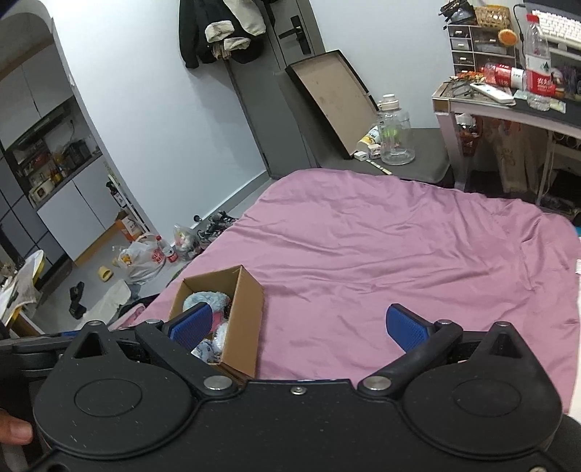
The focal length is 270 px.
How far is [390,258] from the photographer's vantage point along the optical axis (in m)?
0.494

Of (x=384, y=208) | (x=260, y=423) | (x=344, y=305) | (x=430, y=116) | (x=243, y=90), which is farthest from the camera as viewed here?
(x=243, y=90)

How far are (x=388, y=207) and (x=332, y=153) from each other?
0.419 metres

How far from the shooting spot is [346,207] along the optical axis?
653mm

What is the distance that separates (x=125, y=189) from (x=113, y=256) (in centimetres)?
86.2

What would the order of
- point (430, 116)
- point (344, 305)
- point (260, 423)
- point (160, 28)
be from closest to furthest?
point (260, 423) < point (344, 305) < point (430, 116) < point (160, 28)

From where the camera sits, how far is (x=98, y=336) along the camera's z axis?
0.222 ft

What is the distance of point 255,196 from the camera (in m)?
1.832

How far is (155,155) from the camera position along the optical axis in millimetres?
1316

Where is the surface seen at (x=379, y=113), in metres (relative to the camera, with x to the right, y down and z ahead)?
(0.250, -0.387, 0.750)

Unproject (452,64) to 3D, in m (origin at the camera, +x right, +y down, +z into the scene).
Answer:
(0.557, -0.633, 0.712)

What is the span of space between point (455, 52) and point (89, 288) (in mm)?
2546

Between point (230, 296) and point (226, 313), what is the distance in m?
0.044

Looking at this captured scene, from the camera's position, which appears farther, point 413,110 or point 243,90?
point 243,90

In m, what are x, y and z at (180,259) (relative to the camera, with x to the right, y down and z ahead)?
(-0.700, 0.124, 1.499)

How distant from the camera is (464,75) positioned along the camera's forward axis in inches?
21.49

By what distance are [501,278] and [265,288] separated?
45.3cm

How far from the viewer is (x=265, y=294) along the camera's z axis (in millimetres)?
528

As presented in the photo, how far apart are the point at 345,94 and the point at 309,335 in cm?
92.5

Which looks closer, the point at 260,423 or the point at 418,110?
the point at 260,423

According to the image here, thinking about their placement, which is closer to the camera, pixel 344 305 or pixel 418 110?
pixel 344 305

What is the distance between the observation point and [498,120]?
25.49 inches

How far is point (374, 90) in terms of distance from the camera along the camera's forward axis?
1.012m
